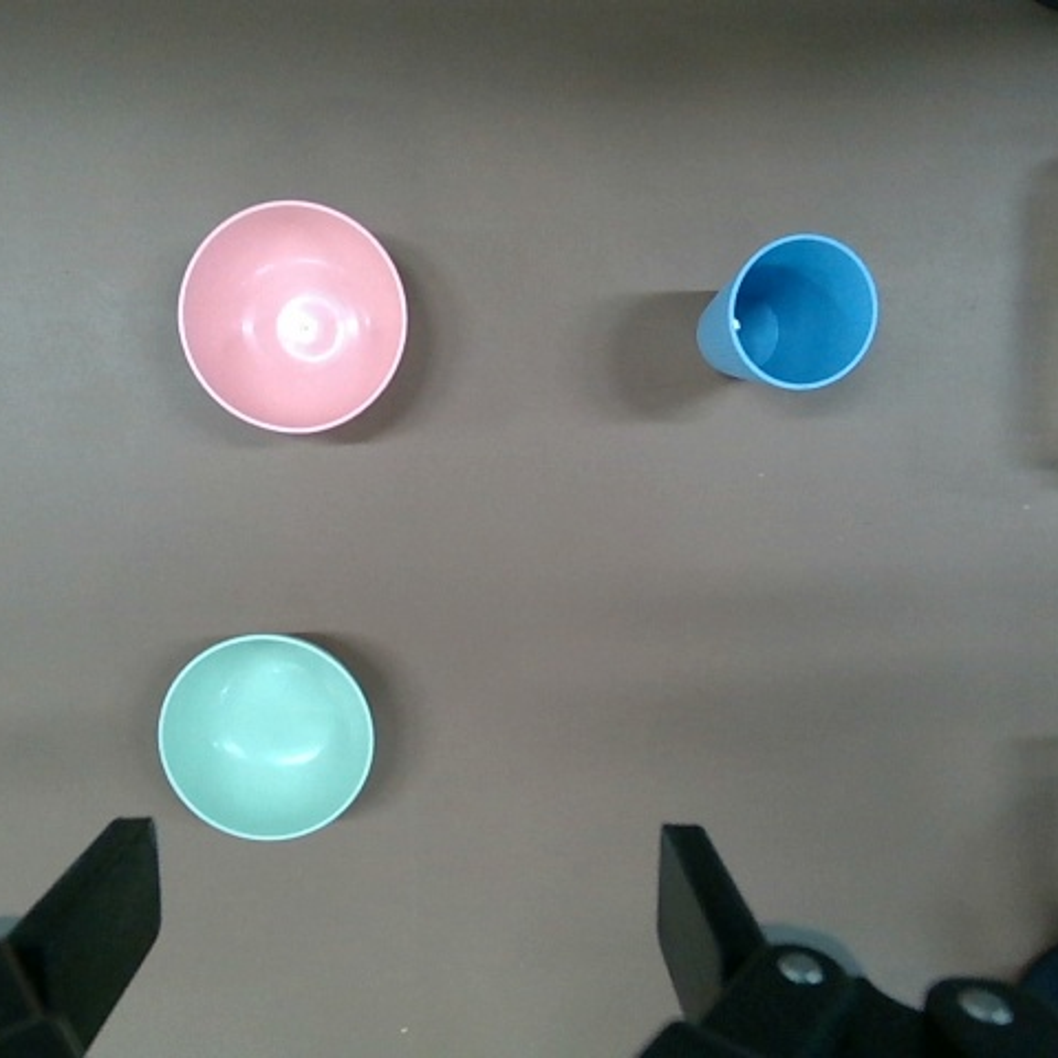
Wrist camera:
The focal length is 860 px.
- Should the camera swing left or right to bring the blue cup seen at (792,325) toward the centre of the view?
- right
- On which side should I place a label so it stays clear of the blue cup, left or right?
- left
